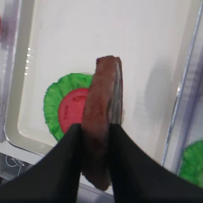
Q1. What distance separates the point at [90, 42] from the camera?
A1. approximately 31.6 cm

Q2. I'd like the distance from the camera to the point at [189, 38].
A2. approximately 28.6 cm

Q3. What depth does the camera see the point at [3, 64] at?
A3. approximately 33.6 cm

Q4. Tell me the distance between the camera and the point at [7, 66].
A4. approximately 33.5 cm

